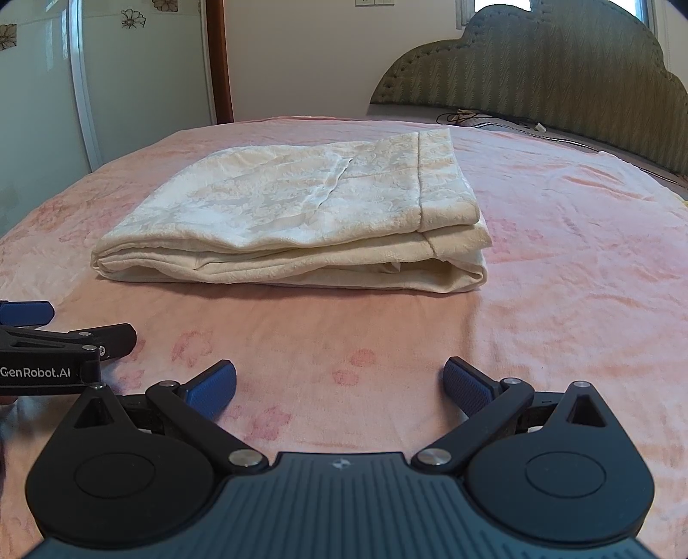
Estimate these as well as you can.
> Please tell me the depth of the spot at (122, 211) as seen from the camera. Reply in plain English.
It's roughly 12.7 inches from the lens.
> Could you figure out which of the spot at (477, 213) and the spot at (79, 173) is farther away? Reply in plain English.
The spot at (79, 173) lies farther out.
> Depth-wise, which is further back, the spot at (192, 319) or the spot at (274, 510)? Reply in plain English.
It's the spot at (192, 319).
> Can you tell how far the spot at (385, 377) is from the camera? Reply in plain English.
Looks like 5.5 inches.
> Given 4.2 inches, is the spot at (272, 277) nearer the camera than that?
no
> Determine the distance from the spot at (79, 173) to the spot at (477, 213). Reply in plain English.
It's about 43.8 inches.
